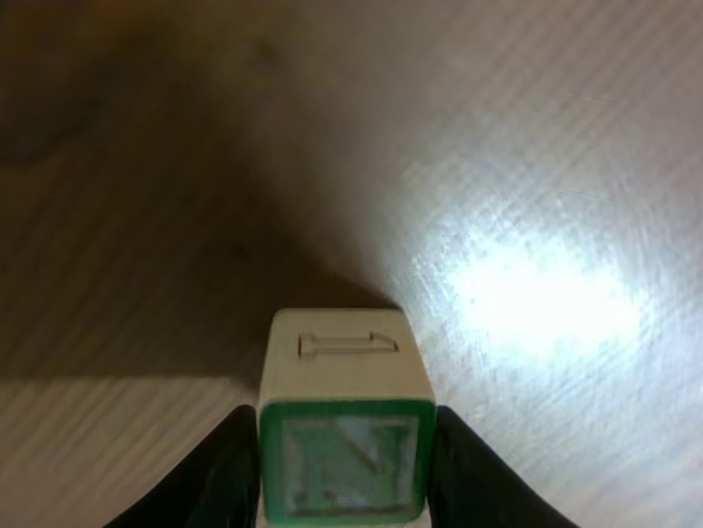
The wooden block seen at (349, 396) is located 21 mm from the end effector's fingertips.
